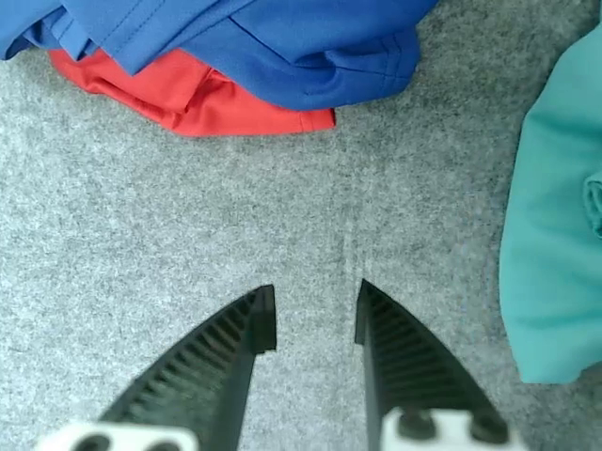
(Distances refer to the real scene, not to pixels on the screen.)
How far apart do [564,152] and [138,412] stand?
22.0 cm

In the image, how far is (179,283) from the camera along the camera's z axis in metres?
0.25

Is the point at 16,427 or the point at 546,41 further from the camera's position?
the point at 16,427

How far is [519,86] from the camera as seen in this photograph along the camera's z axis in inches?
8.59

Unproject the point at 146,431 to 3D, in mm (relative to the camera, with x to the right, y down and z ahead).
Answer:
(-26, 35, 72)

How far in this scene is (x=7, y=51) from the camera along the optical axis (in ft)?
0.65

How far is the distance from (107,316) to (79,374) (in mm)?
46

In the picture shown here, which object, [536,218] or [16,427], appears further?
[16,427]

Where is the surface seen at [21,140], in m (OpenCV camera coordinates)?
(-0.162, -0.050, 0.248)

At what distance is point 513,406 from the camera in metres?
0.25

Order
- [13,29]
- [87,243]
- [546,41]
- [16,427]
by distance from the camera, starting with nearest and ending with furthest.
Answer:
[13,29] → [546,41] → [87,243] → [16,427]

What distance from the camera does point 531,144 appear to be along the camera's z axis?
0.707ft

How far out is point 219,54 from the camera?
182 millimetres

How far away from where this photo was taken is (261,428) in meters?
0.27

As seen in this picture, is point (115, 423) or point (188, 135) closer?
point (115, 423)

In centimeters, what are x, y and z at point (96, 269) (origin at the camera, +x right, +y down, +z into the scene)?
(-12.2, 2.6, 25.7)

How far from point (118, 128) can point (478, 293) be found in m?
0.22

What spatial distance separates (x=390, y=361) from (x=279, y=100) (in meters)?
0.14

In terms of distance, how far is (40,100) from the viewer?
0.24 meters

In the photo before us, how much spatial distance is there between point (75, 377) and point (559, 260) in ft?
0.95

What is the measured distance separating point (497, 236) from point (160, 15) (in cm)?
19.5

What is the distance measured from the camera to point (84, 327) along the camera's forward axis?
0.868 ft

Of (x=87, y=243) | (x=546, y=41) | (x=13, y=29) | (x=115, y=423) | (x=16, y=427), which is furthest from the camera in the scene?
(x=16, y=427)
